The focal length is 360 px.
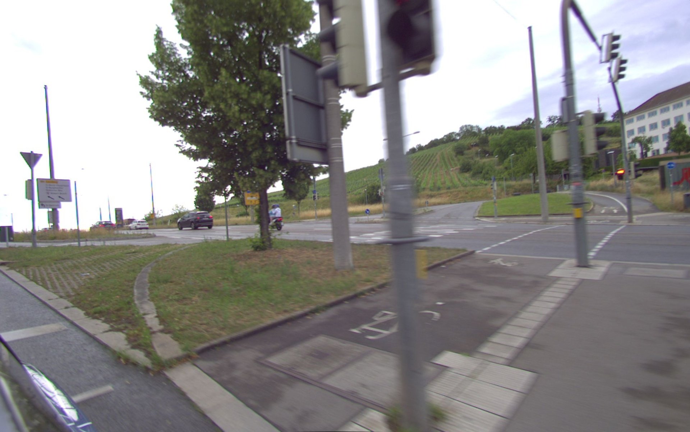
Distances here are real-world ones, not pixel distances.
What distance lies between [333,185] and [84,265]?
26.1 ft

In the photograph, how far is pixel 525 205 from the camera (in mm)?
32491

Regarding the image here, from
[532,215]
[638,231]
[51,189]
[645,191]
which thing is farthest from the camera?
[645,191]

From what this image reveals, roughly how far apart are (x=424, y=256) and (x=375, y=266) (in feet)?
4.90

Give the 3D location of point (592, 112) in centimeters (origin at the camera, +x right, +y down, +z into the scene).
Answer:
(488, -193, 693)

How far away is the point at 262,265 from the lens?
856 centimetres

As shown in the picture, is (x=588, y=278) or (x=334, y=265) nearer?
(x=588, y=278)

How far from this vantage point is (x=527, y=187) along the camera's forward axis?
209 feet

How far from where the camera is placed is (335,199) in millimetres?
7724

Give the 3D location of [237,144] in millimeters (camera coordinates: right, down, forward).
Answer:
(-3169, -2095, 11097)

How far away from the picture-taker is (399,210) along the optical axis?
232 centimetres

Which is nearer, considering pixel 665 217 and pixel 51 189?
pixel 665 217

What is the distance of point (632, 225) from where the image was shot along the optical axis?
16.2m

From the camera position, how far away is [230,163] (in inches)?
392

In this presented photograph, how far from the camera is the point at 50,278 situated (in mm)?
8498

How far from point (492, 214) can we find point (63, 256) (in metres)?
27.9

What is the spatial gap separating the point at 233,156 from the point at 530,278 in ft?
26.4

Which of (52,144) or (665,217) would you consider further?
(52,144)

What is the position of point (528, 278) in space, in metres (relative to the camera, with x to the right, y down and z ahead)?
(3.27, 1.07, 6.22)

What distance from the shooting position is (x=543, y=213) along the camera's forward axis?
2647cm

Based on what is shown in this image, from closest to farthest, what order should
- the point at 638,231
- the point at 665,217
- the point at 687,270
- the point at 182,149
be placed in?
the point at 687,270, the point at 182,149, the point at 638,231, the point at 665,217

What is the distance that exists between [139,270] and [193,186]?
2744 millimetres

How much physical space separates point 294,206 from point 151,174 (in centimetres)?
2718
